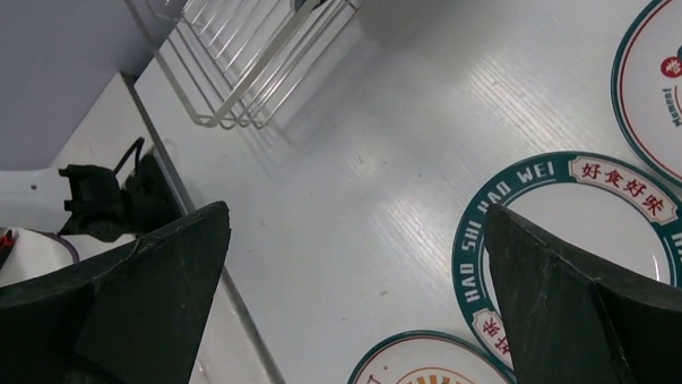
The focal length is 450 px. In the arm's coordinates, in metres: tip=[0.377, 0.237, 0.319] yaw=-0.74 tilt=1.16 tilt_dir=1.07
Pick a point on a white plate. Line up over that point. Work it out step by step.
White plate: pixel (423, 381)
Where the gripper would land: (528, 243)
Offset right in the image ≈ -0.108 m
Offset up in the image ≈ -0.130 m
Image right, in the arm's axes = (cos(yaw), sin(yaw)) = (cos(-0.74), sin(-0.74)) = (0.738, -0.674)
Image up, in the arm's axes = (-sin(yaw), cos(yaw)) = (0.674, 0.738)
Move = offset right × image right + offset up × image up = -0.108 × (0.738, -0.674) + (-0.130) × (0.674, 0.738) = (-0.167, -0.023) m
Goal = tip + move = (0.377, 0.237) + (-0.167, -0.023) = (0.210, 0.214) m
Length of the move = √((-0.167)² + (-0.023)²) = 0.169 m
Lined up before moving (within 0.02 m)? 0.169 ≥ 0.02, so no
